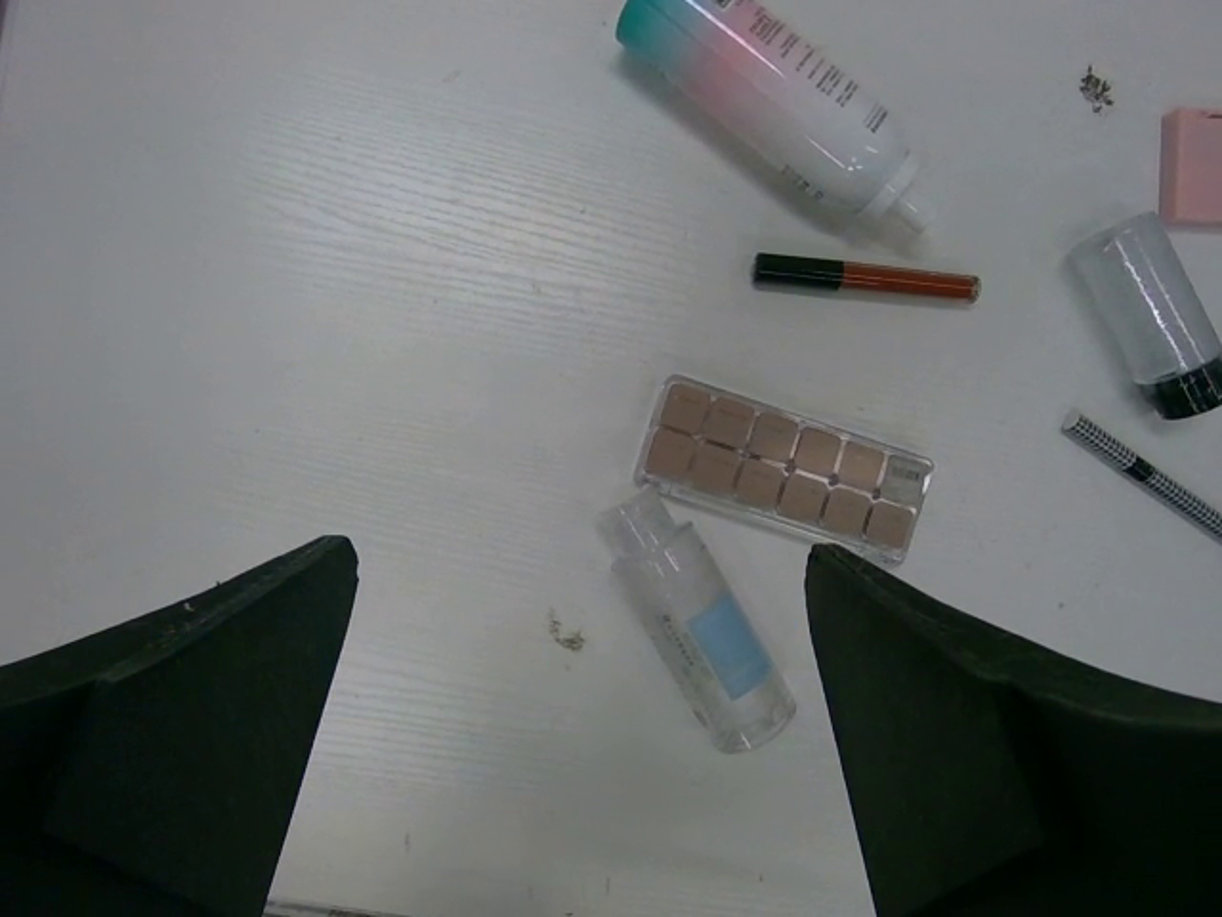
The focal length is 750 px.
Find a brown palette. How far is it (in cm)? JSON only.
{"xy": [722, 449], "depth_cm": 32.8}
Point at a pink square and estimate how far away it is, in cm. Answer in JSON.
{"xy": [1190, 128], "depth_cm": 34.4}
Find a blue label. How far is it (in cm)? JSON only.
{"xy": [732, 648], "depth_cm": 30.3}
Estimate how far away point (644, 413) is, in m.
0.34
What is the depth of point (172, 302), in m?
0.32
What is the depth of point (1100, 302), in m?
0.34
